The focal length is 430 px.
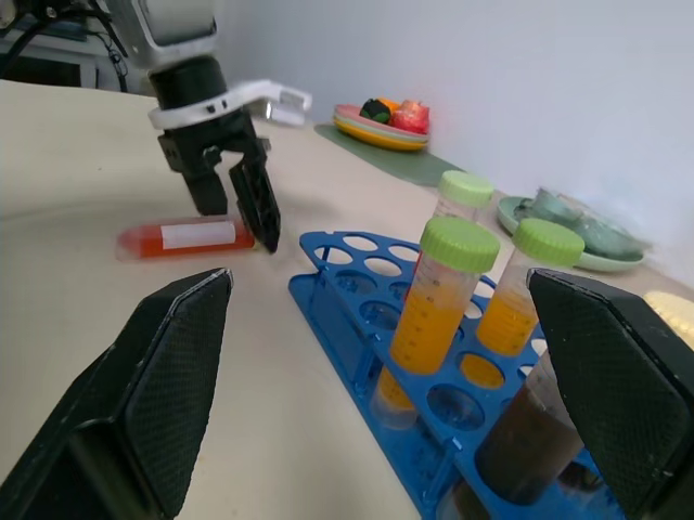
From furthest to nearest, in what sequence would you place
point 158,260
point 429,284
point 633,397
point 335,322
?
point 158,260 → point 335,322 → point 429,284 → point 633,397

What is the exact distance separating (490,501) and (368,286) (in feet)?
0.488

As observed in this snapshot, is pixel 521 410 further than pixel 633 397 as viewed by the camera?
Yes

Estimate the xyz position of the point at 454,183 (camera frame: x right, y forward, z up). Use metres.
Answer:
(0.069, 0.266, 0.047)

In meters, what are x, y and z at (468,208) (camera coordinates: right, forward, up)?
(0.077, 0.266, 0.031)

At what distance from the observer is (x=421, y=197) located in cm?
61.5

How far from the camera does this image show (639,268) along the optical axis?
0.572 m

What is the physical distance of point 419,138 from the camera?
801 mm

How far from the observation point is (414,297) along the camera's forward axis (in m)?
0.205

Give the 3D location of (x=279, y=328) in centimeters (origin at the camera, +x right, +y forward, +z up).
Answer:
(-4.4, 28.9, -4.8)

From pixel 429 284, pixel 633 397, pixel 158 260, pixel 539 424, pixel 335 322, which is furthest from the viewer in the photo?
pixel 158 260

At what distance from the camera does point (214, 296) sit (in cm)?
8.8

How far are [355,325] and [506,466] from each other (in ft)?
0.372

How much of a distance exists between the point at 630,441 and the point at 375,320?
0.188 m

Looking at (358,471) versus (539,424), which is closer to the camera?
(539,424)

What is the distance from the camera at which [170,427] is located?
0.218 ft

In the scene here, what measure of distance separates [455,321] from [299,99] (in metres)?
0.217

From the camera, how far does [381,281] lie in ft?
0.938

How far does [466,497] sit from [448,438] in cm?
2.5

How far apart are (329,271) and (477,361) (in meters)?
0.106

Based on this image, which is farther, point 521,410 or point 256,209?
point 256,209

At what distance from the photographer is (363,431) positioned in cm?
23.2

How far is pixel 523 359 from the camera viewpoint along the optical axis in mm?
246
